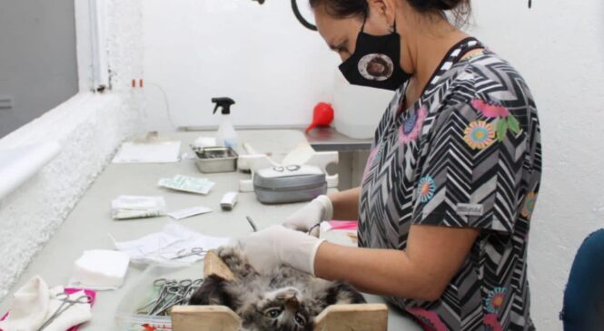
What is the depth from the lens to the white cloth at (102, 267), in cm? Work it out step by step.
Opposite edges: (72, 269), (127, 269)
Real size parallel to the image plane ≈ 11.7 cm
Apparent size = 127 − 72 = 55 px
Focal length ≈ 520 px
Depth = focal length × real size ÷ apparent size = 520 × 11.7 ÷ 55 = 110.6 cm
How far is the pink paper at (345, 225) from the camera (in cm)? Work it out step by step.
Opposite edges: (330, 225), (357, 225)
Real size parallel to the image plane ≈ 7.9 cm
Apparent size = 357 − 330 = 27 px
Depth = focal length × real size ÷ apparent size = 520 × 7.9 ÷ 27 = 152.1 cm
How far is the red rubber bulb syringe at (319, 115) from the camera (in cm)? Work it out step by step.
Opposite edges: (319, 102), (308, 132)
Real size parallel to the image plane ≈ 18.6 cm
Apparent size = √((319 − 308)² + (132 − 102)²) = 32 px
Depth = focal length × real size ÷ apparent size = 520 × 18.6 ÷ 32 = 302.2 cm
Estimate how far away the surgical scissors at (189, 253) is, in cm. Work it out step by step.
Opposite edges: (175, 255), (206, 251)
Real size parallel to the image plane ≈ 7.6 cm
Apparent size = √((206 − 175)² + (255 − 251)²) = 31 px
Depth = focal length × real size ÷ apparent size = 520 × 7.6 ÷ 31 = 127.5 cm
